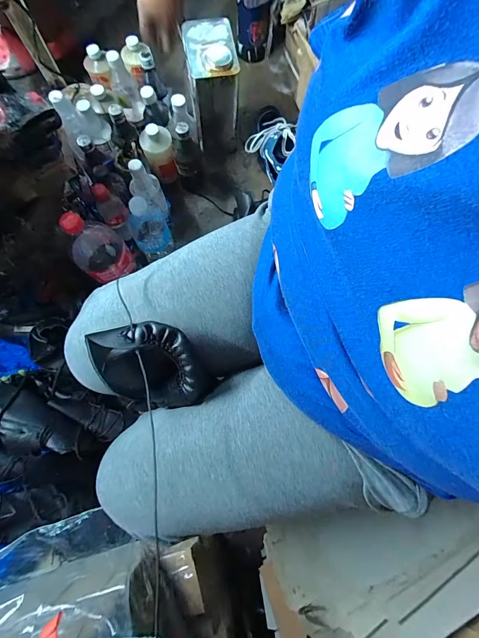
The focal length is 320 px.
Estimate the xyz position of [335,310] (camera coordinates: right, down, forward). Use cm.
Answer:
(5.8, -0.5, 19.2)

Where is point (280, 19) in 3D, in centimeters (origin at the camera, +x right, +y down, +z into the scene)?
(10.5, -76.8, 78.9)

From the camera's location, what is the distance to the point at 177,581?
18.86 inches

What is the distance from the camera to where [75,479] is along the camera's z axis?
0.594m

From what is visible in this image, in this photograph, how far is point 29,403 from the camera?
23.54 inches

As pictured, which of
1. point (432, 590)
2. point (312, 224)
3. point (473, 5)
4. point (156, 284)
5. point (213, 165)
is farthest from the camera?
point (213, 165)

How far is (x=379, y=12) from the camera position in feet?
0.444

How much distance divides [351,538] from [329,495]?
31.3 cm

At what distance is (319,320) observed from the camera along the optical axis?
21.1 cm

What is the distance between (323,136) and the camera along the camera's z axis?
0.158m

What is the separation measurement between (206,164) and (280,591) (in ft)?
3.192

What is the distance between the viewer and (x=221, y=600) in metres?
0.529

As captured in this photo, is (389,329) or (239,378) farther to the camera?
(239,378)

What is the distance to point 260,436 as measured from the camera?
299mm

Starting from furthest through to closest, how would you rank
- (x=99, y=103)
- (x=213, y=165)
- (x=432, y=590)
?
(x=213, y=165), (x=99, y=103), (x=432, y=590)

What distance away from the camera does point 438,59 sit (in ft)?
0.413

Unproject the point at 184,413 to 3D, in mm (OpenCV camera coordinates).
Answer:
(-56, 97, 330)

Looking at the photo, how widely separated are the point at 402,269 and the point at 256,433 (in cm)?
21.2

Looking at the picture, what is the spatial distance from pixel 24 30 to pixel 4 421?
904 mm

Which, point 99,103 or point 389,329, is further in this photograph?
point 99,103

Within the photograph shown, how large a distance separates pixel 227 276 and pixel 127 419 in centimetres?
43.1

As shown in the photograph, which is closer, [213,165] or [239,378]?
[239,378]

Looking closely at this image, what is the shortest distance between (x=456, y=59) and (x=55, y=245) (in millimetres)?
622
